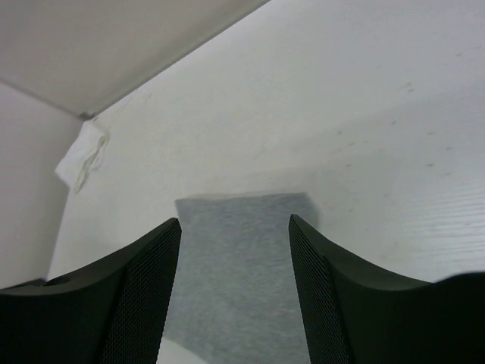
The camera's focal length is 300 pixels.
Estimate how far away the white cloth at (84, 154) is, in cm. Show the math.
Actual span: about 15.4 cm
Endpoints: (67, 184), (100, 130)
Span in pixels = sqrt((100 - 67)^2 + (184 - 130)^2) = 63 px
Distance = focal length * actual span / span in pixels = 300 * 15.4 / 63 = 73.3 cm
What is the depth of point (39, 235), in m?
0.73
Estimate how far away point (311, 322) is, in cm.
10.6
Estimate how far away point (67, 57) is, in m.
0.63
